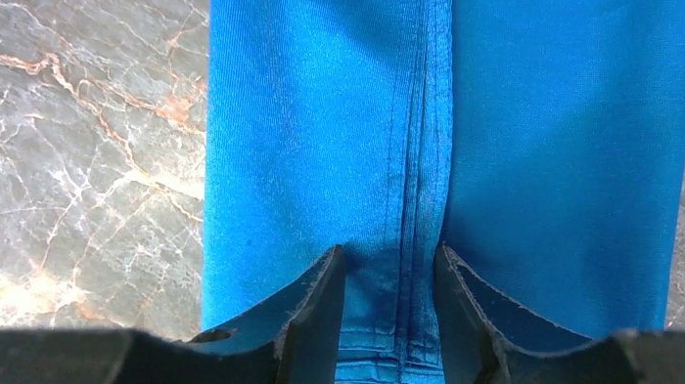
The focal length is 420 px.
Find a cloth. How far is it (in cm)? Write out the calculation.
Pixel: (446, 106)
Endpoints: (206, 180), (680, 180)
Size in pixels = 680 - 206 = 474 px
Actual size ≈ 16.6 cm
Depth = focal length × actual size / size in pixels = 420 × 16.6 / 474 = 14.7 cm
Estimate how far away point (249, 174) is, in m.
0.147
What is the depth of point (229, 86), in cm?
14.3
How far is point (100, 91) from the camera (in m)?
0.148
